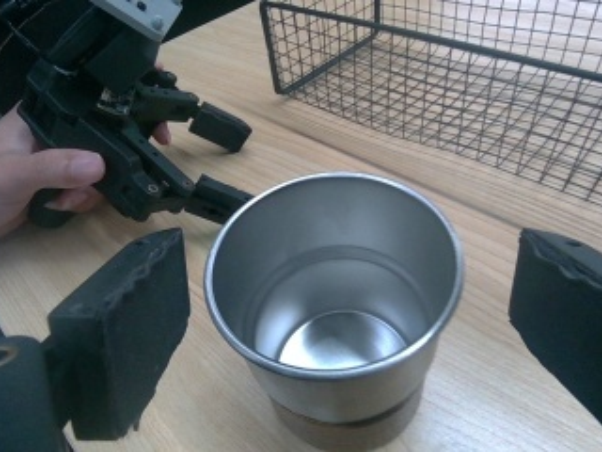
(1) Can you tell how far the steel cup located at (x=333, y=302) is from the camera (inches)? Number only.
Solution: 7.3
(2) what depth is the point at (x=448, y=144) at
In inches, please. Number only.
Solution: 11.2
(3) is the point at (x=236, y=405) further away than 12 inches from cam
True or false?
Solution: False
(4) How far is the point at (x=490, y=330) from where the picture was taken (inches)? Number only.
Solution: 7.4
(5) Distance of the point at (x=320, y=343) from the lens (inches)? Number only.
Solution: 7.1
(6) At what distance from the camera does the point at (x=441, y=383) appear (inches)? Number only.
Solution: 6.8
